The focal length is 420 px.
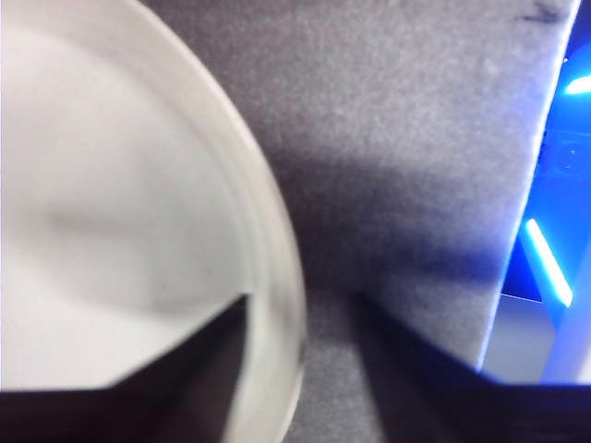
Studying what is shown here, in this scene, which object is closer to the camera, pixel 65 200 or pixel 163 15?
pixel 163 15

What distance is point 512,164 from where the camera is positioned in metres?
0.116

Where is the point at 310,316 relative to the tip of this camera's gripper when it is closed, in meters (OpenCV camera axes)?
(0.002, 0.003, 0.023)

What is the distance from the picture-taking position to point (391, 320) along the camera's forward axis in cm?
10.9

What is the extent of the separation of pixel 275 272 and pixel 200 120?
0.052 meters

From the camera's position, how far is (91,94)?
0.131 m

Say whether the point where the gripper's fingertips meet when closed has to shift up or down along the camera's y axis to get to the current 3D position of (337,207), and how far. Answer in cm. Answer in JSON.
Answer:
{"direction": "up", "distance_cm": 3.4}

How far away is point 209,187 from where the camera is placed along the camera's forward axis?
0.429 ft

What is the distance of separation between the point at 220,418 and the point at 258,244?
0.052 metres

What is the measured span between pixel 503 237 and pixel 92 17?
13.6cm

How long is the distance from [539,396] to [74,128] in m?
0.144

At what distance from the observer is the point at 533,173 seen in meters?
0.117

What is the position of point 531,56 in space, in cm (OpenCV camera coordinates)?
(5.9, -4.2, 10.8)

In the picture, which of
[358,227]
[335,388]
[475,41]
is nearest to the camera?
[475,41]

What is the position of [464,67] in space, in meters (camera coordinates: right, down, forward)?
(0.043, -0.041, 0.113)

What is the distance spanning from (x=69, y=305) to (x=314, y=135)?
11.6 cm

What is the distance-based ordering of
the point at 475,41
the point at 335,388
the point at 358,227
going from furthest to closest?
the point at 335,388 > the point at 358,227 > the point at 475,41

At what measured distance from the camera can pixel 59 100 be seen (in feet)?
0.445

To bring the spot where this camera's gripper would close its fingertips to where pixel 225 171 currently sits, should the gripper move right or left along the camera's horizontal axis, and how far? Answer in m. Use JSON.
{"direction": "left", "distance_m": 0.024}

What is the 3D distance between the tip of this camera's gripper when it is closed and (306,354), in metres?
0.034

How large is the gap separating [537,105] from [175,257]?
0.118 metres

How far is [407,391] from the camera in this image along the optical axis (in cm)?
8.6

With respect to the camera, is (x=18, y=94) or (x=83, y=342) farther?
(x=83, y=342)

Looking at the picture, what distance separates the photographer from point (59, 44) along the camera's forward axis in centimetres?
13.0

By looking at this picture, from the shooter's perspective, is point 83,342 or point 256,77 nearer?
point 256,77

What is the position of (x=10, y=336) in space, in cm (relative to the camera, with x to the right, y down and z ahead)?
(-12.3, 4.8, 17.7)

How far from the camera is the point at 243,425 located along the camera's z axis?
146 millimetres
